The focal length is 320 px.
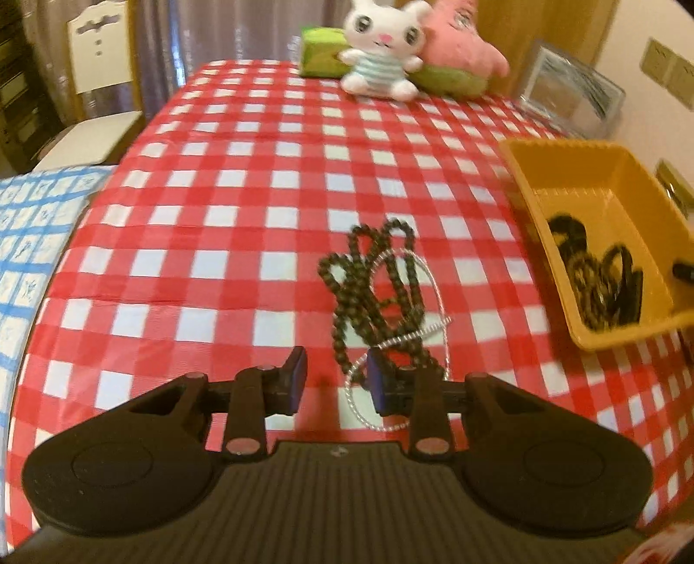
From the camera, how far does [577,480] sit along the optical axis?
0.130 feet

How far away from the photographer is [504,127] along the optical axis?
462mm

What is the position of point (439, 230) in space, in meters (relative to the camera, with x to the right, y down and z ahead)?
(0.093, -0.041, 0.289)

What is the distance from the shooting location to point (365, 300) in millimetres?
223

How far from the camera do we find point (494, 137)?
43.2 centimetres

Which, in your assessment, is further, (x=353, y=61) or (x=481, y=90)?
(x=481, y=90)

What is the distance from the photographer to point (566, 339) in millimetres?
229

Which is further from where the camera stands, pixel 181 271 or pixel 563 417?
pixel 181 271

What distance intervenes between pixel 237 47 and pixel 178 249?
4.442 feet

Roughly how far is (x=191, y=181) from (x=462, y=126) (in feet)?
1.280

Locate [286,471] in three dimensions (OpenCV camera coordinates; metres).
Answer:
(-0.010, 0.037, 0.053)

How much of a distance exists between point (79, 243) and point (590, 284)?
47.0 centimetres

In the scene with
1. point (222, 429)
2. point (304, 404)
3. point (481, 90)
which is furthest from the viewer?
point (481, 90)

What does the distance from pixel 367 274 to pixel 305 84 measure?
380 millimetres

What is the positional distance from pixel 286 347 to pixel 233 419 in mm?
136

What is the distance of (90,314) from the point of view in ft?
0.629

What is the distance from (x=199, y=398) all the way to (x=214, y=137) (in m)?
0.341

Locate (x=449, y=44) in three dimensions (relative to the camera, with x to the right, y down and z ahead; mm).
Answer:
(178, -372, 401)

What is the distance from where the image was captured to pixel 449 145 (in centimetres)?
38.6

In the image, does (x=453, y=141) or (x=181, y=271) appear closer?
(x=181, y=271)

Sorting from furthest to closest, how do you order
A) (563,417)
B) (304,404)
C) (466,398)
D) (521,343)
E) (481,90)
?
(481,90) > (521,343) > (304,404) > (466,398) > (563,417)

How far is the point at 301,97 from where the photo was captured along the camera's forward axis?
0.422 meters

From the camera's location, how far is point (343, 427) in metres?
0.178
